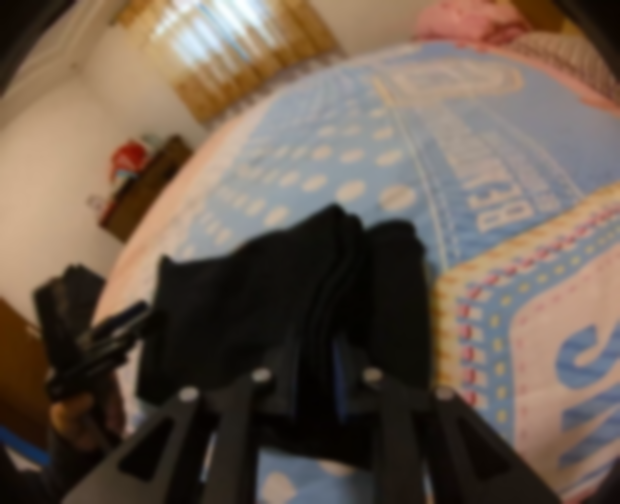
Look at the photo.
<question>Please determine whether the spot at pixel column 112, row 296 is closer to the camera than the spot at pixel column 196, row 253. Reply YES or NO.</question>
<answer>NO</answer>
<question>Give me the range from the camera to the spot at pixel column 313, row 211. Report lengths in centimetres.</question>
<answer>Roughly 22.4 centimeters from the viewpoint.</answer>
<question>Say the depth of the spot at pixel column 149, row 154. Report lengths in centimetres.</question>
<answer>190.2 centimeters, roughly.</answer>
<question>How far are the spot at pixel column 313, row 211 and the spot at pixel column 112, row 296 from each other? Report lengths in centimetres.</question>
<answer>I'd say 58.4 centimeters.</answer>
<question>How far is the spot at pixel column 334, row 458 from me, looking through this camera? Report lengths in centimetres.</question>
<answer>About 9.0 centimeters.</answer>
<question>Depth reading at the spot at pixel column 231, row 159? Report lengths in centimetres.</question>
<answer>It's 52.7 centimeters away.</answer>
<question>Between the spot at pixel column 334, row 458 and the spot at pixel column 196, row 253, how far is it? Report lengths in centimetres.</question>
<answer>roughly 30.6 centimeters</answer>
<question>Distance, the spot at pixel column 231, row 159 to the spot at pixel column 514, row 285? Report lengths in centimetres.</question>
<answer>Around 60.2 centimeters, point to point.</answer>
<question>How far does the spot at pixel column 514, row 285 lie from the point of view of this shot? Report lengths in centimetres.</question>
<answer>Roughly 9.6 centimeters from the viewpoint.</answer>
